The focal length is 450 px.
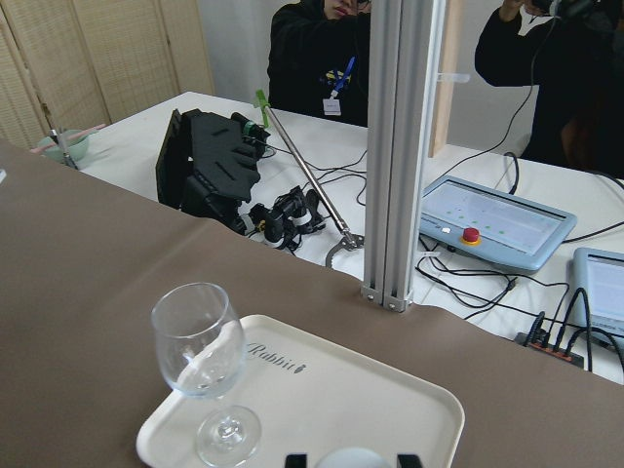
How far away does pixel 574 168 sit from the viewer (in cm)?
133.5

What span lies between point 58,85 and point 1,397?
1588 millimetres

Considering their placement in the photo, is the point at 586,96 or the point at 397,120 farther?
the point at 586,96

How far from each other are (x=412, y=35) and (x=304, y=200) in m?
0.497

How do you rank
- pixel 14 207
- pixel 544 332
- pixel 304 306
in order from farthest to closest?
pixel 14 207
pixel 544 332
pixel 304 306

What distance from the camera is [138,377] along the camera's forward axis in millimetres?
560

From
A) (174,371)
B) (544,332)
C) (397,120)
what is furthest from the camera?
(544,332)

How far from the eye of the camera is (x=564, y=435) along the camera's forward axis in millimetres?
468

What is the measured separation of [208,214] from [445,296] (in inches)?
18.88

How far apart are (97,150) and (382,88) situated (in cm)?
113.0

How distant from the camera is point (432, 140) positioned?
3.860ft

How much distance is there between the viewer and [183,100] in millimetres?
1629

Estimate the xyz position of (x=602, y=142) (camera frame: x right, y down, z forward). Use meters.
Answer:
(0.797, -0.248, 1.241)

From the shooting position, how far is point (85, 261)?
752mm

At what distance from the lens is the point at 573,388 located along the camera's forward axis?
1.677ft

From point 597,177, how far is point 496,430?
817 millimetres

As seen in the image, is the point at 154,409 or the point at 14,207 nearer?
the point at 154,409

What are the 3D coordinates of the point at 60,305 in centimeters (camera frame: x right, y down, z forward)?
(-37.6, 10.9, 67.2)

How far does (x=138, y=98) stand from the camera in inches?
88.10

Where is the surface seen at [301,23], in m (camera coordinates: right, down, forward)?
(-0.036, -0.660, 1.425)

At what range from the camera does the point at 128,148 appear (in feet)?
4.357

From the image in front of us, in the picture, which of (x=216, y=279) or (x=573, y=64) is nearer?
(x=216, y=279)

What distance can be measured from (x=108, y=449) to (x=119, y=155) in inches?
38.83
